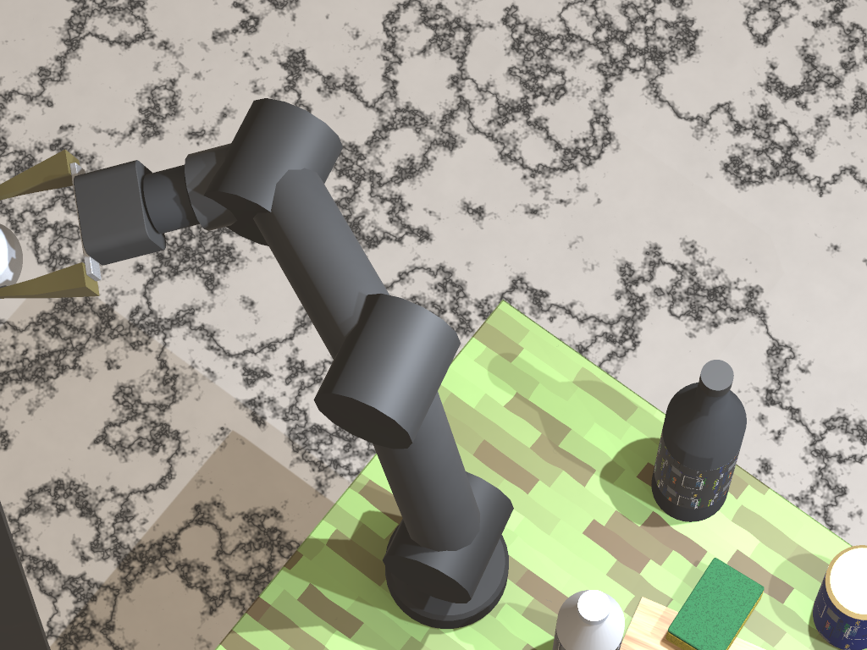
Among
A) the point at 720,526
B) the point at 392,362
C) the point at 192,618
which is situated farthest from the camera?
the point at 192,618

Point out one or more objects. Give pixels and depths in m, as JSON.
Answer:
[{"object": "bottle", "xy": [699, 446], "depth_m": 3.068}]

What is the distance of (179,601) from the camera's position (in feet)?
13.76

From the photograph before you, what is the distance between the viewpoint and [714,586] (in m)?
3.19

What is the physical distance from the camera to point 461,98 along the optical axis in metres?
4.46

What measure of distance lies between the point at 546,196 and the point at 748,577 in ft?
4.25

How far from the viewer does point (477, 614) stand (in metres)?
3.18

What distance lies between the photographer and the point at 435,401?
111.73 inches

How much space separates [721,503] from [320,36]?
1.45m

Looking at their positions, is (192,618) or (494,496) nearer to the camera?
(494,496)

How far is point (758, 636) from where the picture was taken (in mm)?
3206

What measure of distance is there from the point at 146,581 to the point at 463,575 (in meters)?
1.20

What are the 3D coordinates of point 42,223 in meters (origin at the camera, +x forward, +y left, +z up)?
(4.388, 0.518, 0.135)

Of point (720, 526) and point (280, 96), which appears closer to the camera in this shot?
point (720, 526)

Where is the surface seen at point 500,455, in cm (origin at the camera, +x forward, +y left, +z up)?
(327.3, -6.7, -12.9)

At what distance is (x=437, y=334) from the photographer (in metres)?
2.78

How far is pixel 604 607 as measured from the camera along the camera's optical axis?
9.951 ft

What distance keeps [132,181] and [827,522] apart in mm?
1568
